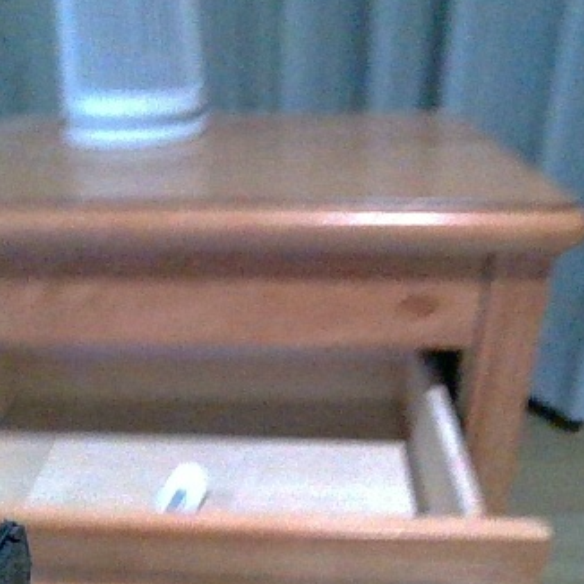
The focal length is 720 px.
How far forward until the jaws are level with the medicine bottle at (x=178, y=486)?
30.9 cm
How far forward until the jaws are level with the pulled-out drawer at (x=149, y=568)?
15.6 cm
Gripper needs to go left or right to reach the medicine bottle at (x=178, y=486)?
left
The pulled-out drawer at (x=149, y=568): how far above or below the gripper axis, as the wrist camera sees it?
down: 15.5 cm
In which lateral direction, left or right, does the pulled-out drawer at (x=149, y=568) sit relative to the gripper?
left
